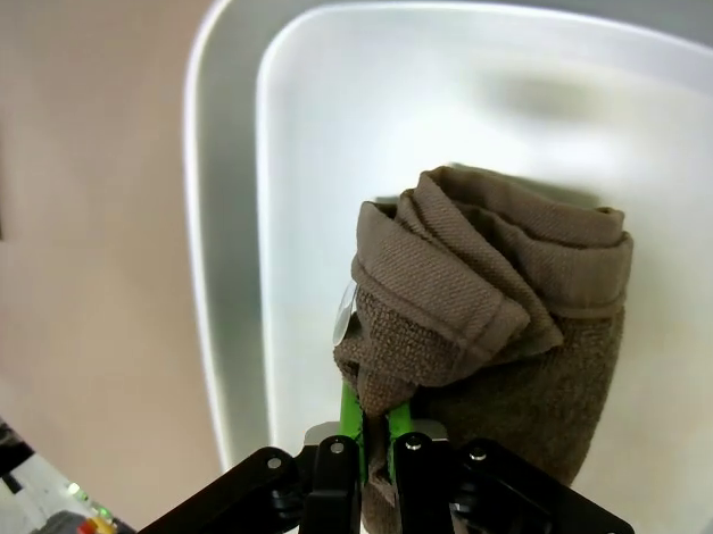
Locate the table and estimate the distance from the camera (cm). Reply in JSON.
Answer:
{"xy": [88, 222], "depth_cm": 21.2}

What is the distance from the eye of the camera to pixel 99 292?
22.5 centimetres

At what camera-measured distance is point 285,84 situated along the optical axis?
142 millimetres

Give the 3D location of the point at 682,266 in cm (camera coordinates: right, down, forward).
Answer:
(11.3, -0.1, 11.2)

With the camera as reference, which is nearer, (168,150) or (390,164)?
(390,164)

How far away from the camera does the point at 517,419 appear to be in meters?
0.118

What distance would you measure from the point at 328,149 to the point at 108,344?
20.3 cm

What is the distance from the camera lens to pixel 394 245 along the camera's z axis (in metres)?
0.114

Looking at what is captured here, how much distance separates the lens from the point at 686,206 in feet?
0.349

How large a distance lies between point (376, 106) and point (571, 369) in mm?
107

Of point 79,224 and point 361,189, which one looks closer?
point 361,189

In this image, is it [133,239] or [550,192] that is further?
[133,239]

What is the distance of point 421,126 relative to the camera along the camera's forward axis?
13.3cm

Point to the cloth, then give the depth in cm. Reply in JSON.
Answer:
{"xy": [484, 324], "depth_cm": 10.5}

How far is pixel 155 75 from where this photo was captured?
16.6 centimetres

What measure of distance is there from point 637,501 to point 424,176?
178 mm

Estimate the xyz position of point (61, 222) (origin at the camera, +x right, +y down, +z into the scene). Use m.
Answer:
(-0.194, -0.030, 0.224)

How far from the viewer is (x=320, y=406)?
0.594ft

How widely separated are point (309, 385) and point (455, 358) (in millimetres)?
89
